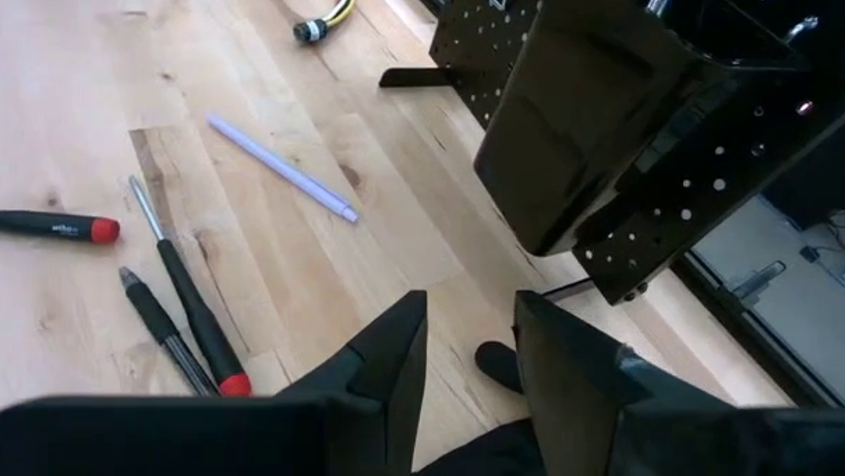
To crop the red cap seen at 106,226 out of the photo while keeping the black-handled screwdriver seen at 155,317, which edge should you trim from: bottom or top?
Answer:
top
Starting from the middle of the photo, should the arm slide right or left to touch the black-handled screwdriver seen at 155,317?
Answer:
left
